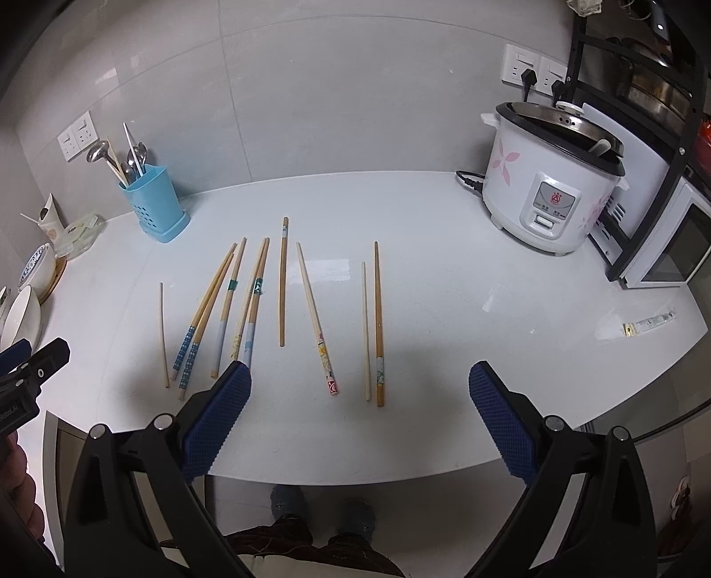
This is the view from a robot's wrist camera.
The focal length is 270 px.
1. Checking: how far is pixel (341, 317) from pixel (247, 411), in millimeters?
160 millimeters
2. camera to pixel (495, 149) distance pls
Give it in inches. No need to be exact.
15 inches
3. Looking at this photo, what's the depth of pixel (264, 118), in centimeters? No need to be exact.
43 centimeters
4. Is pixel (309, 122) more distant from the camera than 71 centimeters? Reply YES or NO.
NO
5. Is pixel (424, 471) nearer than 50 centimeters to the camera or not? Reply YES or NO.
YES
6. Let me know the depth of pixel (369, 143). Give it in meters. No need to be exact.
0.50 meters
